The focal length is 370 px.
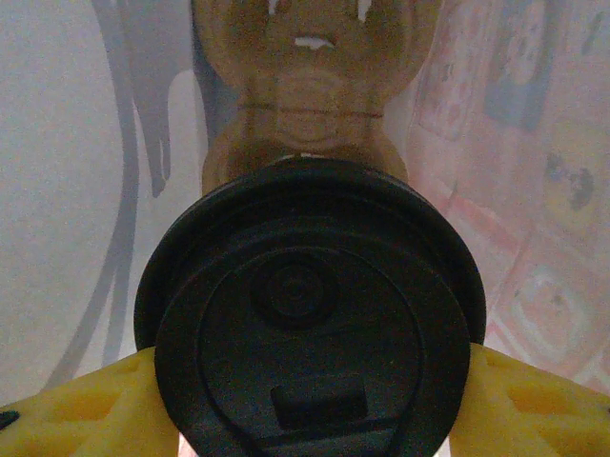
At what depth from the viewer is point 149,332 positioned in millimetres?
84

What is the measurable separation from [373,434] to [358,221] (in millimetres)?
49

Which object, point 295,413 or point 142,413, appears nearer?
point 142,413

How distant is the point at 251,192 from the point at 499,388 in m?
0.061

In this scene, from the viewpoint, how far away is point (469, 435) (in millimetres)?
65

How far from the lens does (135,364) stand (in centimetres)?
8.2

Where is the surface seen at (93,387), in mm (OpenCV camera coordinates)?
(-42, 31, 73)

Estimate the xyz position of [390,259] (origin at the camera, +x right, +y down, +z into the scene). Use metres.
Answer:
(0.016, 0.006, 0.071)

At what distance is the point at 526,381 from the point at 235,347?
58mm

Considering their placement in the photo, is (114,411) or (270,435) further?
(270,435)

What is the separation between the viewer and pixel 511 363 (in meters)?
0.080

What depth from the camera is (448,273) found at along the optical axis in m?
0.083

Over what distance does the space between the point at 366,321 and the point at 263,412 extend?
0.032 metres

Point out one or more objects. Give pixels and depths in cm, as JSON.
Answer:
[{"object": "takeout coffee", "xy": [310, 324], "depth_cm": 7.7}]

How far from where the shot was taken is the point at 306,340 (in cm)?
7.8

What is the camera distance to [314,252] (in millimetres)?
72

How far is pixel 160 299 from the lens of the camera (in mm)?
82
